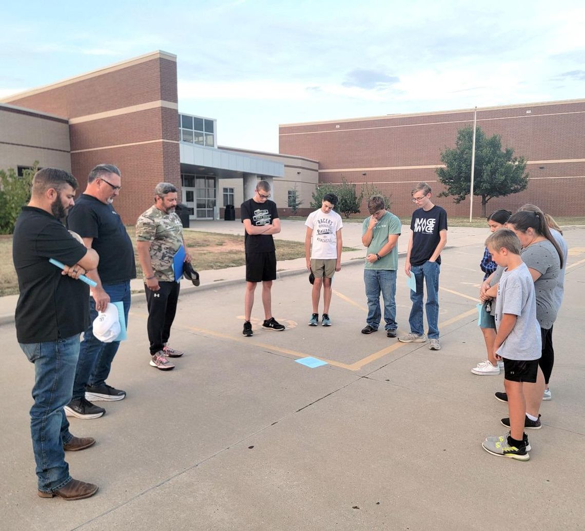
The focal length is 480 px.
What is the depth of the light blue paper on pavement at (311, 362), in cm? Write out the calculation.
Endpoints: (295, 359), (327, 364)
Real size ≈ 36.0 cm
Size in the image = √((327 − 295)² + (364 − 359)²) = 32 px
Distance from the camera = focal length × real size / size in the image = 480 × 36.0 / 32 = 540.0 cm
